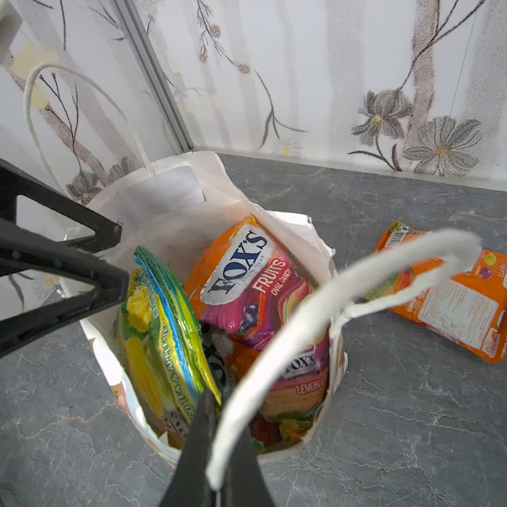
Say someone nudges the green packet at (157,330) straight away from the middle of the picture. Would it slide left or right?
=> Left
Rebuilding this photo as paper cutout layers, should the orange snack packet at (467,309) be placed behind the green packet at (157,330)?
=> Yes
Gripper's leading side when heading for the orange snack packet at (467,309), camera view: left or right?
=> Right
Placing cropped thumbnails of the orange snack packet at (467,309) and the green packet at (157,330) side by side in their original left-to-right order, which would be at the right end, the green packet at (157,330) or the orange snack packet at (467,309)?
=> The orange snack packet
